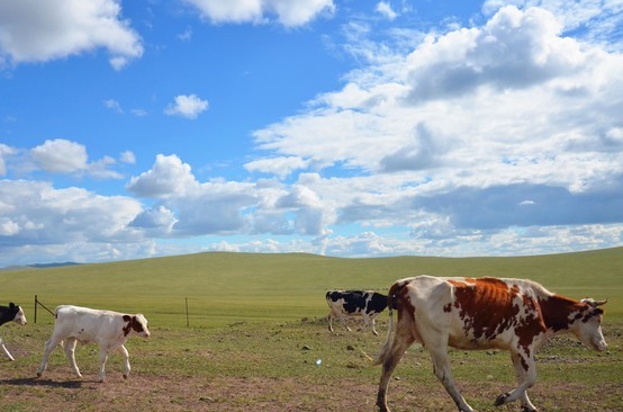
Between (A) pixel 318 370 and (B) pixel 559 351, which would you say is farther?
(B) pixel 559 351

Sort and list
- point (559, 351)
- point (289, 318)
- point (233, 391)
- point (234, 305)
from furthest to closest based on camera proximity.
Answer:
1. point (234, 305)
2. point (289, 318)
3. point (559, 351)
4. point (233, 391)

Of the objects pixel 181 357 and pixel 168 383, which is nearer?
pixel 168 383

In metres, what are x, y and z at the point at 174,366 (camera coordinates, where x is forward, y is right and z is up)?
(17.48, -4.35, -5.12)

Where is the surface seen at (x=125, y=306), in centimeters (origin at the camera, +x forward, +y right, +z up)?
(6258, -2126, -1153)

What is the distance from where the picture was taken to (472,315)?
11.5 metres

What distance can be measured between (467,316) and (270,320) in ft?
111

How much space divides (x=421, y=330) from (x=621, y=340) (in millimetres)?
18678

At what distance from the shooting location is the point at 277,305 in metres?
65.2

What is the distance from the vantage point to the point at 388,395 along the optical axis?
1328 cm

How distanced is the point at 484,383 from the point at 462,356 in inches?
258

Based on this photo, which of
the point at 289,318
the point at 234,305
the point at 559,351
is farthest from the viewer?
the point at 234,305

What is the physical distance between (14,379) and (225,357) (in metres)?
7.35

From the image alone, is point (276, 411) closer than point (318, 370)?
Yes

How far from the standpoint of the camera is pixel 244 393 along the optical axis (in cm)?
1355

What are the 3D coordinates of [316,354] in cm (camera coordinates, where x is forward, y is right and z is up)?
(2148, 19, -573)

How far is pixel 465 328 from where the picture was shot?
1147 cm

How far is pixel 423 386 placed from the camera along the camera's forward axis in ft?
48.1

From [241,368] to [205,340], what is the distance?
857 centimetres

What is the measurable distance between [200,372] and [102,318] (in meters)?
3.35

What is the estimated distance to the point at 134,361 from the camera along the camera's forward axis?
1804 cm

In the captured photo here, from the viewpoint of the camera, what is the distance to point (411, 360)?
20.0 meters

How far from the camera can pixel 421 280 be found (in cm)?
1169
